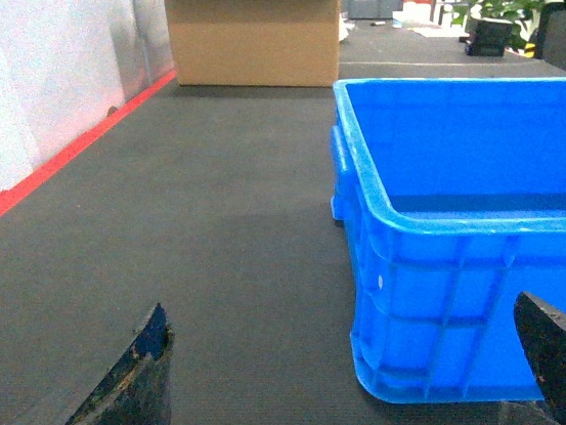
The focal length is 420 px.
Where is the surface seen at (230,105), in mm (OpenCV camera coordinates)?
(-128, -264, 1034)

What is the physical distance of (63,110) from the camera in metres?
0.85

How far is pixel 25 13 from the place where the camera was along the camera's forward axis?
2.406ft

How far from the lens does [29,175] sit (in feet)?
2.42

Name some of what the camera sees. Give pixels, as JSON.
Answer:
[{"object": "cardboard carton", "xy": [254, 38]}]

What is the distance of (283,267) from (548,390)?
1.257ft

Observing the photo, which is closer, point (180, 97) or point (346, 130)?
point (346, 130)

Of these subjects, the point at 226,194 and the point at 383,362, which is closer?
the point at 383,362

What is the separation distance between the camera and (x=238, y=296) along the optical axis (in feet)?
1.41

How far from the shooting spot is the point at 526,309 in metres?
0.10

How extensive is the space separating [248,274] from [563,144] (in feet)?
1.46

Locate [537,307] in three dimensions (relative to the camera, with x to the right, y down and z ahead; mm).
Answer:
(59, 22, 91)

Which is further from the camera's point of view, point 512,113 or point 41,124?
point 41,124

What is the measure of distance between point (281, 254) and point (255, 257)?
0.103 feet

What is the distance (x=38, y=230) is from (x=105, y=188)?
12.8cm

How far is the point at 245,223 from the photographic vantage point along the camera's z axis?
554mm

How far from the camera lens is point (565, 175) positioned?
548 mm

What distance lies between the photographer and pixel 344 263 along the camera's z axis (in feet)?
1.55
